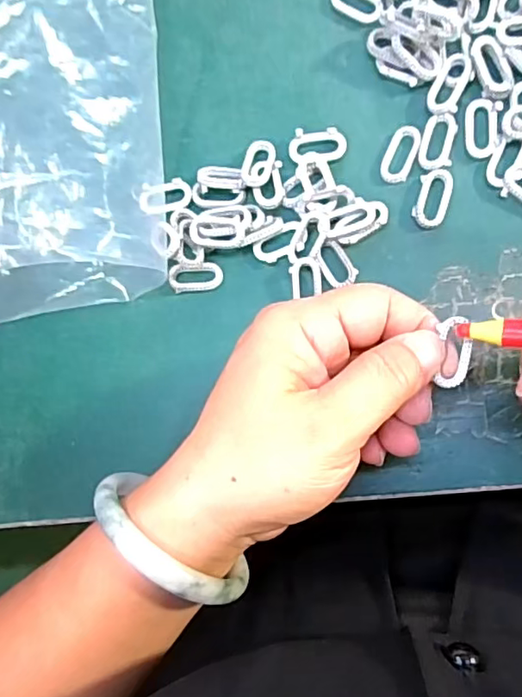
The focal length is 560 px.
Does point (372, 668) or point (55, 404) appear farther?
point (55, 404)

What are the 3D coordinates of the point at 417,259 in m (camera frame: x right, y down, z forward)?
(0.068, -0.037, 0.252)

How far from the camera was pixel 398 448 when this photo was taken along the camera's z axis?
208 mm

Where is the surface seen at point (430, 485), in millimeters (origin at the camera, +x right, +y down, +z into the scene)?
(73, 59, 233)

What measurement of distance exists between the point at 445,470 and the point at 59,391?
18.3cm

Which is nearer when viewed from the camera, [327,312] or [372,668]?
[372,668]

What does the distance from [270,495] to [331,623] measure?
83 millimetres

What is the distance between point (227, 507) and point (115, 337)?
0.409 feet

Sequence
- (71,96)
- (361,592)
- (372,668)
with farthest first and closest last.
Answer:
(71,96), (361,592), (372,668)

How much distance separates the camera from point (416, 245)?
0.25 meters

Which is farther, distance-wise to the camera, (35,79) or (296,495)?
(35,79)

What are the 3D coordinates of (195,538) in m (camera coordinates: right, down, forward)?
(-0.022, 0.064, 0.183)

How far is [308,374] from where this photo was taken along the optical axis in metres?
0.19

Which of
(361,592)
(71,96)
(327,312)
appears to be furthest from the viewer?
(71,96)

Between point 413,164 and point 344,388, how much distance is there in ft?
0.42

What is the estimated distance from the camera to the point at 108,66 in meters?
0.27

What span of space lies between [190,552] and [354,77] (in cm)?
21.8

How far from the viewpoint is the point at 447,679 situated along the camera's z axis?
0.15 metres

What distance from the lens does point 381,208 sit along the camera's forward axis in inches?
10.01

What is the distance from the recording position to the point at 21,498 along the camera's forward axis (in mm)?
265

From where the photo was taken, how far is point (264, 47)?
0.28 m

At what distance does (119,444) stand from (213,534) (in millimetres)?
97

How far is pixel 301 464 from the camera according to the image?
0.562ft
